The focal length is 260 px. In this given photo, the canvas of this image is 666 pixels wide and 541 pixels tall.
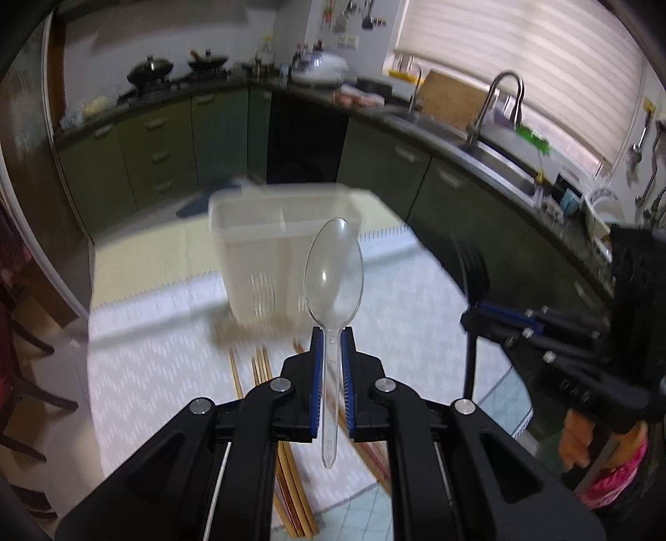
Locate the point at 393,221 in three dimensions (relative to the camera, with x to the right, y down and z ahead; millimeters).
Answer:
(133, -110, 525)

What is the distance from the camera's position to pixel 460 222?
0.802m

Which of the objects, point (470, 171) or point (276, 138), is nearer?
point (470, 171)

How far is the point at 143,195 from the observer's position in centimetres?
129.4

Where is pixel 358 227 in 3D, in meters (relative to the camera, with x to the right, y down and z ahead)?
(0.026, -0.043, 0.238)

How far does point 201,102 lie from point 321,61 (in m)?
0.753

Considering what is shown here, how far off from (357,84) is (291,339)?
4.367 feet

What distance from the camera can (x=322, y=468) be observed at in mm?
218

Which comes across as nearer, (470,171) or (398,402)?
(398,402)

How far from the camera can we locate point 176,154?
129.0 centimetres

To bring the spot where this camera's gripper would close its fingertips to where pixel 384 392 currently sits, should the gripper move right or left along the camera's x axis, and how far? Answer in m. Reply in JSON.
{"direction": "right", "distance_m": 0.018}

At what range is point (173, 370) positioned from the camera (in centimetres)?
25.7

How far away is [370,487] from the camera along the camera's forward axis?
0.207 m

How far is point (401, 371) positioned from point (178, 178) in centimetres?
176.0

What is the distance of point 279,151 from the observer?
139.9 centimetres

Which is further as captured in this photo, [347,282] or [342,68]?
[342,68]

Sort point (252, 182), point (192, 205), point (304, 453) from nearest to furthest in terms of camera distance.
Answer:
point (304, 453) → point (192, 205) → point (252, 182)

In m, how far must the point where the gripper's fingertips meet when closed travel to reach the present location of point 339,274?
0.035

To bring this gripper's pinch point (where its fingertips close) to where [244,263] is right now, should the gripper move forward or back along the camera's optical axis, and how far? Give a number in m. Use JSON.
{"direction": "forward", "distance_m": 0.099}

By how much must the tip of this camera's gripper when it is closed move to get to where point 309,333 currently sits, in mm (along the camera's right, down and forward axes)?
(-28, 44, 196)

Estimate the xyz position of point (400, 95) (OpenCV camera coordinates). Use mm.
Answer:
(414, -1063, 1218)

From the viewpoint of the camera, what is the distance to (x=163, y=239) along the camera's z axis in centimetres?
38.8

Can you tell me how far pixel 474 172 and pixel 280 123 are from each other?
1.088 metres

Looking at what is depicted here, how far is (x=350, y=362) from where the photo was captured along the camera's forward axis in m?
0.094

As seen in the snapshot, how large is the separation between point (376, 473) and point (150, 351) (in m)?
0.315

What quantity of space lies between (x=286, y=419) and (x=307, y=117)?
1.317 m

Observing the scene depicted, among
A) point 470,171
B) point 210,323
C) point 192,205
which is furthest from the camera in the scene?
point 192,205
